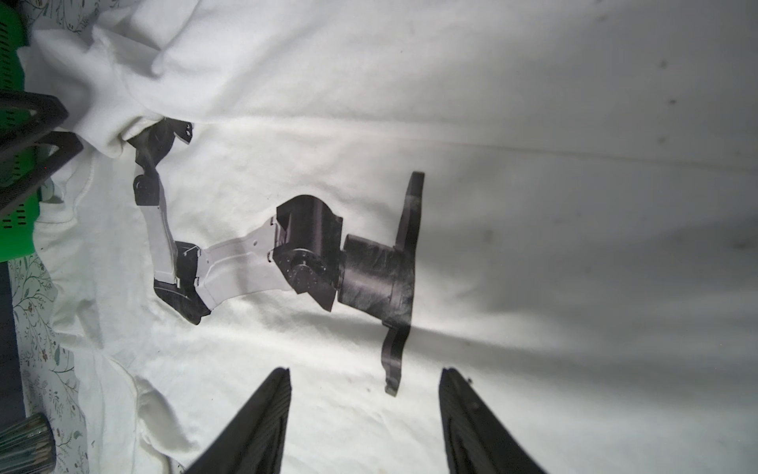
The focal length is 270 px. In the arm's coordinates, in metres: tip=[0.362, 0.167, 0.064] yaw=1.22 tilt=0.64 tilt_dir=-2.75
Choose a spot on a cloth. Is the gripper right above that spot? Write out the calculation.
Cloth: pixel (572, 117)
Spot straight below the gripper: (406, 332)
Gap right in the image ≈ 0.069 m
Gap up in the image ≈ 0.092 m
Image right, in the arm's axes = (cos(yaw), sin(yaw)) = (cos(1.22), sin(1.22)) = (0.344, 0.939)
Image up, in the arm's axes = (-sin(yaw), cos(yaw)) = (-0.939, 0.344)
Move = gap right × image right + gap up × image up = 0.069 × (0.344, 0.939) + 0.092 × (-0.939, 0.344) = (-0.063, 0.096) m
New position = tip + move = (0.362, 0.167) + (-0.063, 0.096) = (0.299, 0.263) m
Length of the move = √((-0.063)² + 0.096²) = 0.115 m
Lined up (within 0.02 m)? 0.115 ≥ 0.02, so no
